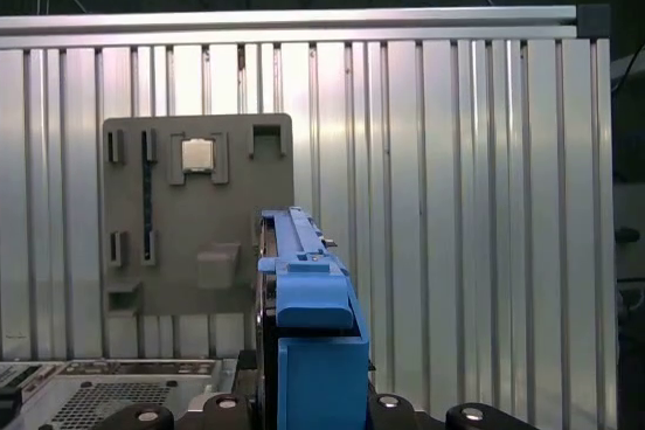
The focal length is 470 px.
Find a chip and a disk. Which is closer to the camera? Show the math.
Chip: at (199, 154), depth ≈ 49.7 cm
Disk: at (310, 305), depth ≈ 10.7 cm
Depths: 10.7 < 49.7
Answer: disk
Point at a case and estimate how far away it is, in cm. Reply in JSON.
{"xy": [51, 399], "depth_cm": 41.2}
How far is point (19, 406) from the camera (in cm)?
38.3
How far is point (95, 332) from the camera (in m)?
0.516
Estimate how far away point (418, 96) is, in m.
0.524
